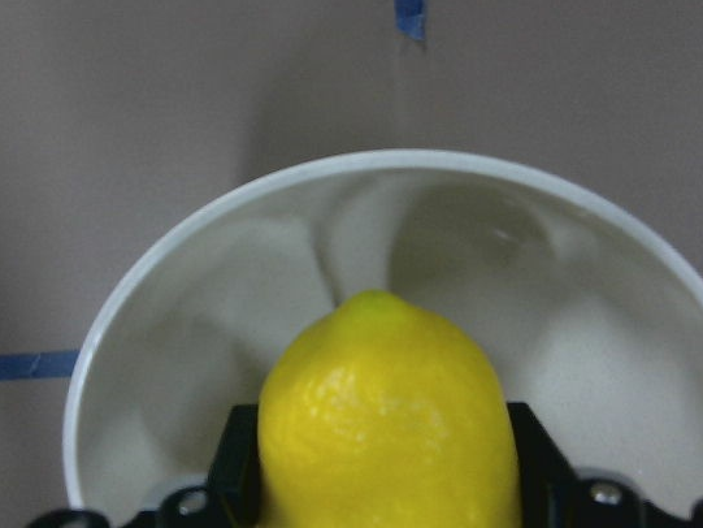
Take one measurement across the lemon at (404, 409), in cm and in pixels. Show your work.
True size ≈ 5.3 cm
Opposite edges: (260, 409), (506, 409)
Apparent size = 506 − 260 = 246 px
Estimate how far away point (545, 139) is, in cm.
17.9
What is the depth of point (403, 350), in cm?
12.4
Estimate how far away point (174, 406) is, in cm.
16.6
